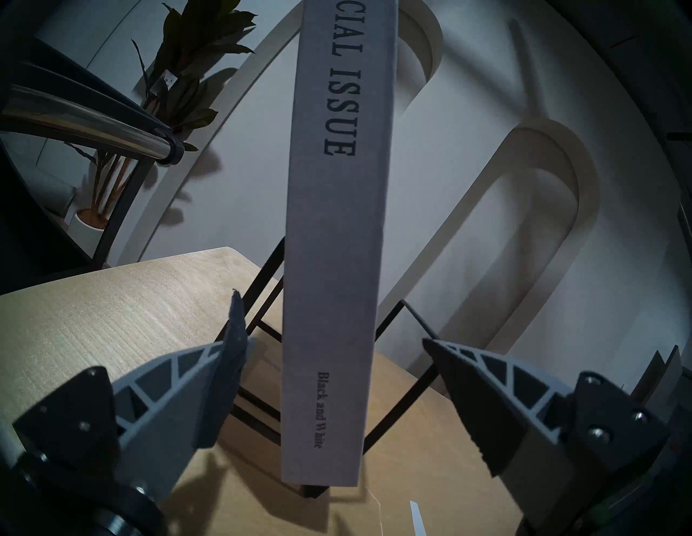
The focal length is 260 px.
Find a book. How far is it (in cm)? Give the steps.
Location: (337, 240)
Edges: (285, 238), (382, 245)
Apparent size = sqrt((382 - 285)^2 + (245 - 238)^2) = 97 px
Physical size: about 3.6 cm
Distance from the camera = focal length * physical size / apparent size = 260 * 3.6 / 97 = 9.6 cm
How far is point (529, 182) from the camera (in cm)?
148.8
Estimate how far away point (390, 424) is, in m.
0.145
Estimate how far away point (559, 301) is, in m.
1.388
